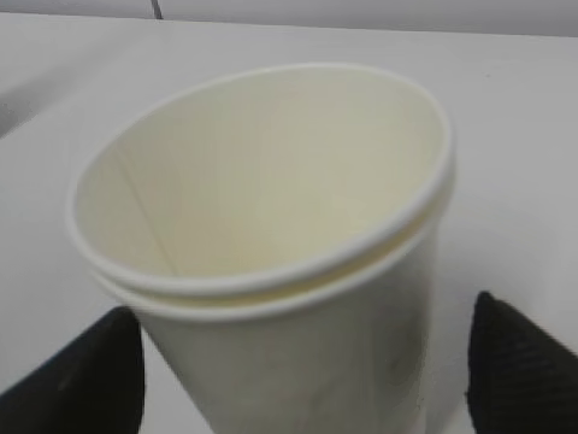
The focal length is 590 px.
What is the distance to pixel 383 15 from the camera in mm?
398

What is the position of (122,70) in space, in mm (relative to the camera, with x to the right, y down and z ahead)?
(-116, -102, 418)

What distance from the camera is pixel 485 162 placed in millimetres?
250

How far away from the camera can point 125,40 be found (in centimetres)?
47.0

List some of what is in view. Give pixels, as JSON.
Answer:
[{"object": "cup", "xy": [272, 297]}]

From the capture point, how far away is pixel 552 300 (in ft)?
0.60

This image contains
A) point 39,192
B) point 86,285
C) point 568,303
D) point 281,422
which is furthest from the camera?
point 39,192

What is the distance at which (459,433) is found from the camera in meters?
0.15

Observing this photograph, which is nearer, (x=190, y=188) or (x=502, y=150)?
(x=190, y=188)

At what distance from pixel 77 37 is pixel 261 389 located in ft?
1.52

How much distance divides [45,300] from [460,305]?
0.16 meters

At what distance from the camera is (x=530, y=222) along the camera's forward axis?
0.21 metres

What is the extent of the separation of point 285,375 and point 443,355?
0.300 ft

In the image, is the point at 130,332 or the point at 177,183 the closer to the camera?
the point at 130,332

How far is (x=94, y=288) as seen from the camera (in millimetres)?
233

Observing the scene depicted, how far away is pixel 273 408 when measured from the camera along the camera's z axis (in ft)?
0.35

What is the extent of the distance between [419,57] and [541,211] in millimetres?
157

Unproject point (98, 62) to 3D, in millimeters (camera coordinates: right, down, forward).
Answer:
(-140, -114, 441)
